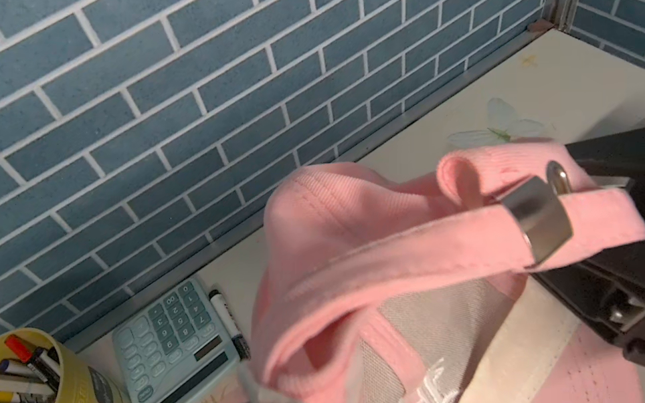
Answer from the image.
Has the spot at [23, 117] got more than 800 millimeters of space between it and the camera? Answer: No
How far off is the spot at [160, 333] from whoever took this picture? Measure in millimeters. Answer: 521 millimeters
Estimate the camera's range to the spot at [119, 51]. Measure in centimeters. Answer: 36.8 centimeters
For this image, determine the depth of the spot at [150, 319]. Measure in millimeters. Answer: 537 millimeters
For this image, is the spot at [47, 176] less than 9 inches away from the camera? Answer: No
